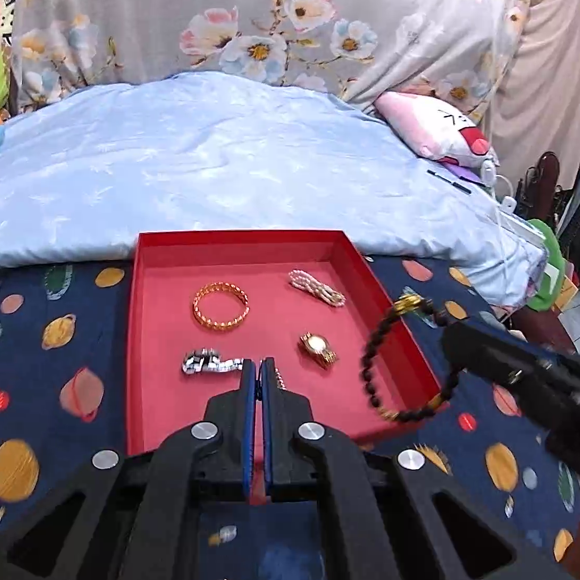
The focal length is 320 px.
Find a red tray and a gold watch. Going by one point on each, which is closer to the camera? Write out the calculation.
Red tray: at (175, 264), depth ≈ 35.4 cm
Gold watch: at (314, 344), depth ≈ 29.0 cm
Compare the depths: 29.0 < 35.4
Closer to the camera: gold watch
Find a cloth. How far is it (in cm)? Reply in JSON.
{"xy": [355, 21], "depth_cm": 75.6}
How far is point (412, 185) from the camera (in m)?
0.618
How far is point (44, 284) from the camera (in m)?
0.313
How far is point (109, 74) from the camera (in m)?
0.792
